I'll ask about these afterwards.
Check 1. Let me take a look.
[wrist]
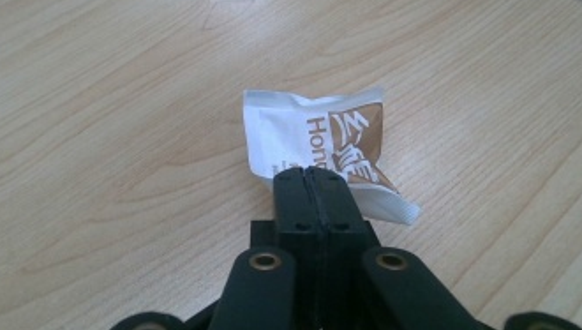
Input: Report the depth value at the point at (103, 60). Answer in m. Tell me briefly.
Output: Approximately 0.172 meters.
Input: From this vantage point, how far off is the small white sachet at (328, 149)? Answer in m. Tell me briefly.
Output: The small white sachet at (328, 149) sits about 0.125 meters away.
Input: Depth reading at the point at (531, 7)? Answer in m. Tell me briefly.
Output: Depth: 0.191 meters.
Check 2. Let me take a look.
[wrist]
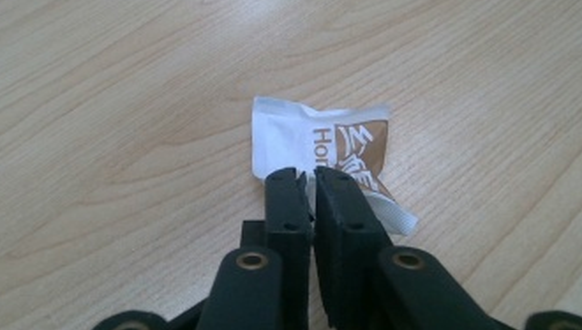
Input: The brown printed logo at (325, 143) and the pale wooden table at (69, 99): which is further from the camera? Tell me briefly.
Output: The pale wooden table is further.
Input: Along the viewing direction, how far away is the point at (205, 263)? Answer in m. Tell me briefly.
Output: That's 0.118 meters.
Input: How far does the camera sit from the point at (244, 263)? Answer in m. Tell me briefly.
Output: 0.069 meters from the camera.
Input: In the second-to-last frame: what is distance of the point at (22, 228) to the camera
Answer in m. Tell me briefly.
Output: Depth: 0.133 meters.
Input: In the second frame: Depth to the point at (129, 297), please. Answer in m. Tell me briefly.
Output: I'd say 0.112 meters.
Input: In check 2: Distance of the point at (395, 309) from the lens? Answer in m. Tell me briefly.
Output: Looks like 0.062 meters.
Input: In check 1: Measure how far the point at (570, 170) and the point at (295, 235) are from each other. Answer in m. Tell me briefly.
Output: 0.126 meters or so.
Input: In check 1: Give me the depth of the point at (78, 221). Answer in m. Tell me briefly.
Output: About 0.135 meters.
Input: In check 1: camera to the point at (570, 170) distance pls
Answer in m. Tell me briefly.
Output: 0.149 meters from the camera.
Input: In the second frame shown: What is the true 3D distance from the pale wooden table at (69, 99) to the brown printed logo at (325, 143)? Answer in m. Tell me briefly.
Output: I'd say 0.104 meters.
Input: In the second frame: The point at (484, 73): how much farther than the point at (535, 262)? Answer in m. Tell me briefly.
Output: Depth difference is 0.034 meters.
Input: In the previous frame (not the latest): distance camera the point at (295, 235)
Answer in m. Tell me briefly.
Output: Depth: 0.079 meters.
